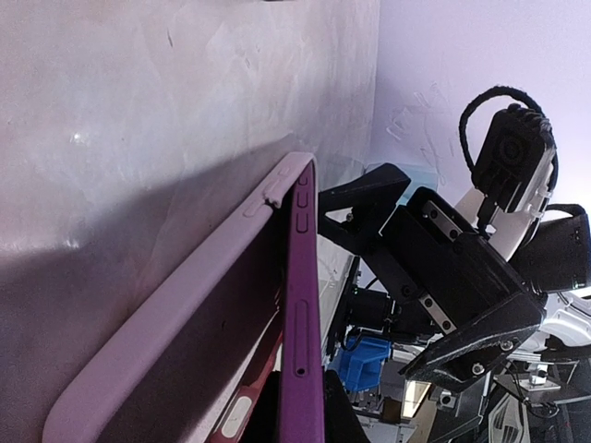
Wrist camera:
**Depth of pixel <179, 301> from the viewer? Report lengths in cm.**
6.6 centimeters.

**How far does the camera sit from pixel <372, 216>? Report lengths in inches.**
8.1 inches.

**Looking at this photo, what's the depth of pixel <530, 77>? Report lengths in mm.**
435 millimeters.

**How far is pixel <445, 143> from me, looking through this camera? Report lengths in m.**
0.552 meters.

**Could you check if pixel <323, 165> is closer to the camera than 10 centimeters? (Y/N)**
N.

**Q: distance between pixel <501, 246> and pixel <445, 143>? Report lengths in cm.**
43.9 centimeters.

